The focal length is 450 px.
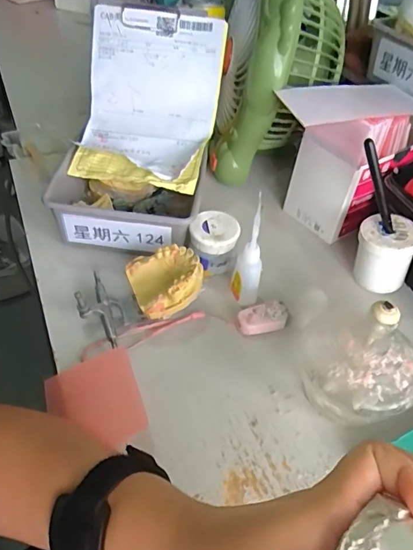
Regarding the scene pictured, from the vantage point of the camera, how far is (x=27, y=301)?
1.462 metres

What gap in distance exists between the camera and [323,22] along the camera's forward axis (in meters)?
0.531

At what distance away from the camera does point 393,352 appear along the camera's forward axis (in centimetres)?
33.3

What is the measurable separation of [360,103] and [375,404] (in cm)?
37.2

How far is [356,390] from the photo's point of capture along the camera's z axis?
0.326 meters

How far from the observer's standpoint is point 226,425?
1.158ft

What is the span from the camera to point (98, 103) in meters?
0.534

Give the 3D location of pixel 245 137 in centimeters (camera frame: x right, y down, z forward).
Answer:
(4.8, -16.8, 54.5)

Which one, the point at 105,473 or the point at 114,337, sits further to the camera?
the point at 114,337

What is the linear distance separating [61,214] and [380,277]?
0.327 meters

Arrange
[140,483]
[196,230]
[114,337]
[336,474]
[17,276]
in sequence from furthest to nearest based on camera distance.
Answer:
1. [17,276]
2. [196,230]
3. [114,337]
4. [140,483]
5. [336,474]

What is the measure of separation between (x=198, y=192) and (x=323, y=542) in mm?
362

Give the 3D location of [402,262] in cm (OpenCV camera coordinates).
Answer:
(19.5, -1.2, 44.9)

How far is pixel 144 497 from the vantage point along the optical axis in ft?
0.762

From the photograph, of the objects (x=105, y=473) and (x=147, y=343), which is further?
(x=147, y=343)

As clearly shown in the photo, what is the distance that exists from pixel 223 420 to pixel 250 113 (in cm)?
34.5

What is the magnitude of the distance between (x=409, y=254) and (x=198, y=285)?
21.2 cm

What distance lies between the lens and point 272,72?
0.478 metres

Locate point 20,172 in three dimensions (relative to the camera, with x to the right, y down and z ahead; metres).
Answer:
(-0.249, -0.137, 0.588)

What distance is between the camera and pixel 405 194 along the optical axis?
1.527 feet

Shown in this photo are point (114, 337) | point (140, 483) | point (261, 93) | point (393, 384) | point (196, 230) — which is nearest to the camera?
point (140, 483)

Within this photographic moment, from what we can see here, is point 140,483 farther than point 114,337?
No

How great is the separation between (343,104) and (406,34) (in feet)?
0.322
